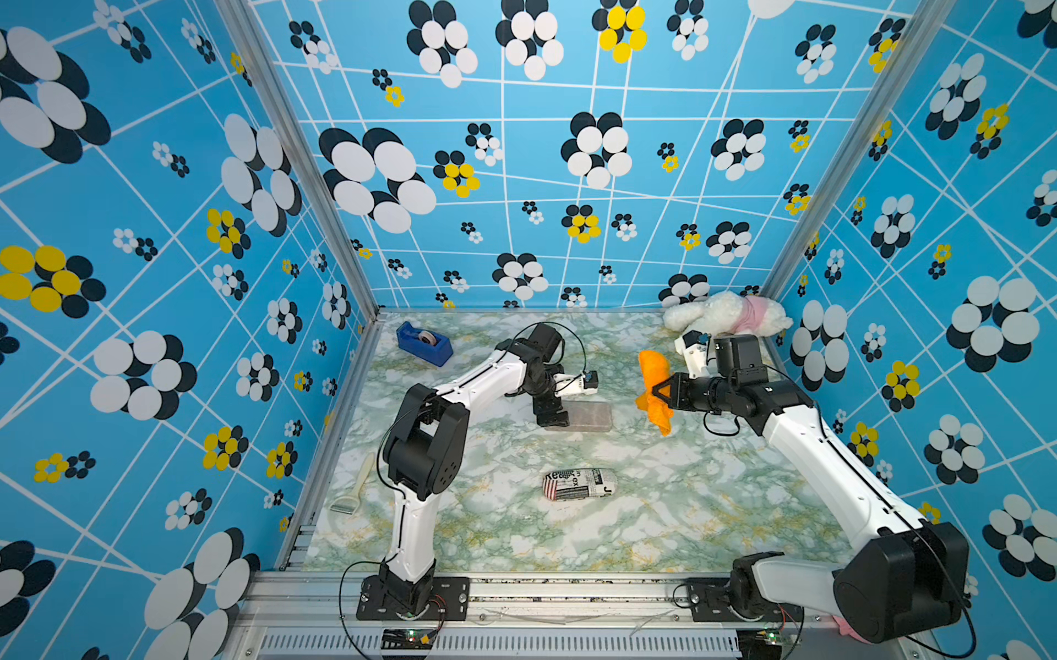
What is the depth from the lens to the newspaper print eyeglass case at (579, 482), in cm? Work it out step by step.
Physical span: about 15.5 cm
Opposite edges: (543, 486), (615, 479)
Span in pixels = sqrt((615 - 543)^2 + (486 - 479)^2) = 72 px
Focal length: about 410 px
Distance = focal length * physical span / span in pixels = 410 * 15.5 / 72 = 88.3 cm
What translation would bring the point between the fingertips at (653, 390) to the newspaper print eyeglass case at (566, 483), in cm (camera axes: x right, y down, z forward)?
-17.3, 20.2, 4.2
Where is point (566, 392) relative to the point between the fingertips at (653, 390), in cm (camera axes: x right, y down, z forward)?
-17.5, 0.5, 1.2
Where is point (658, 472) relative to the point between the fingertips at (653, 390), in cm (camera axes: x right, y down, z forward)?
3.6, 19.4, 9.1
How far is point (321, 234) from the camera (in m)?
1.006
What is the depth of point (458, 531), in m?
0.832
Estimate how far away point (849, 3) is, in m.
0.714
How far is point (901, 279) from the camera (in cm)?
78.3
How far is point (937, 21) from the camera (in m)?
0.694
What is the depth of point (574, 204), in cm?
101.3
